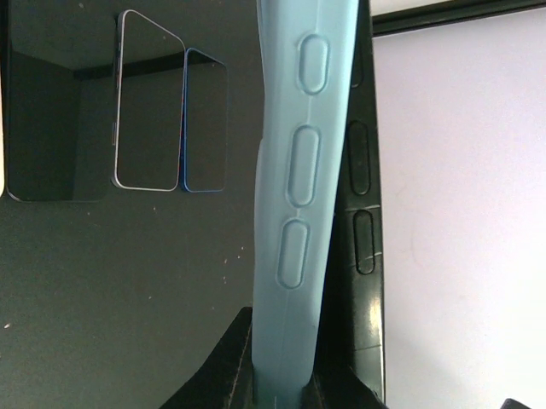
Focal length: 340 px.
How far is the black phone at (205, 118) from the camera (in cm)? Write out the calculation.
Real size ≈ 15.0 cm
Edge pixels: (202, 191), (208, 55)
Apparent size = √((208 - 202)² + (191 - 55)²) = 136 px
Depth = focal length · real size / apparent size = 340 · 15.0 / 136 = 37.5 cm
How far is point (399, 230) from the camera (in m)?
0.633
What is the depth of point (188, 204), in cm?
35.6
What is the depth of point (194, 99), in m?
0.349
